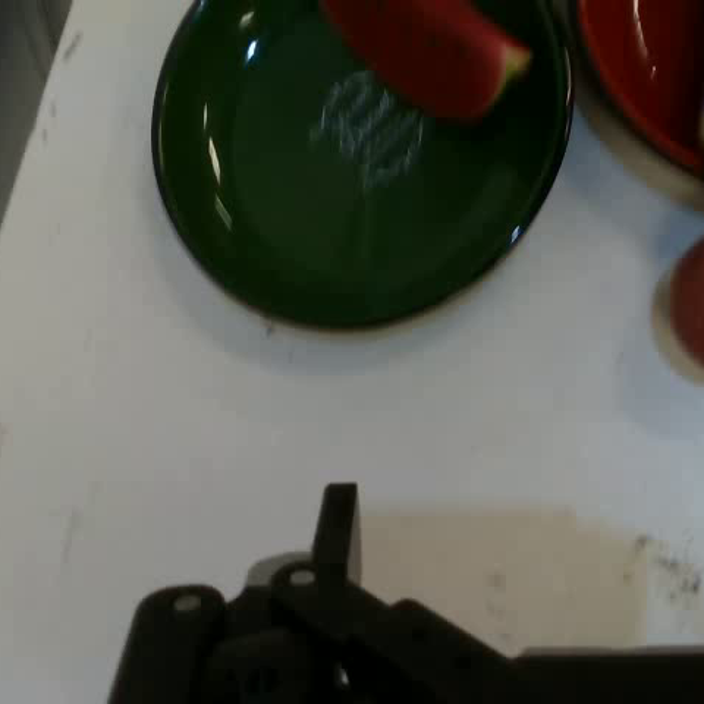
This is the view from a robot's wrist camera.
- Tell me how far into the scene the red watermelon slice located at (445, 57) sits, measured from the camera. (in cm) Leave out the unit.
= 41.5
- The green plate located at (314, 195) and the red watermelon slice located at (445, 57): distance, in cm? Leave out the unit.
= 11.2
